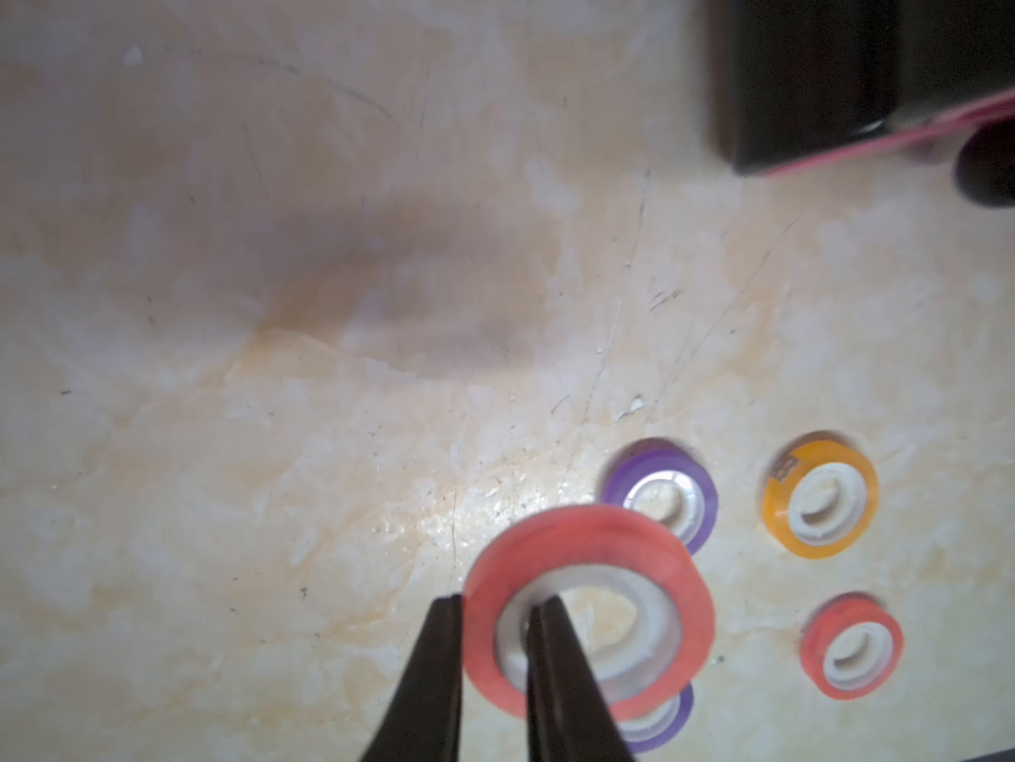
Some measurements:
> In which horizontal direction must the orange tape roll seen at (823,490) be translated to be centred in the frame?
left
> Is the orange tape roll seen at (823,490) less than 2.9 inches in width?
yes
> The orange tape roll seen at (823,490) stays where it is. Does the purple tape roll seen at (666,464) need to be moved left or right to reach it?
right
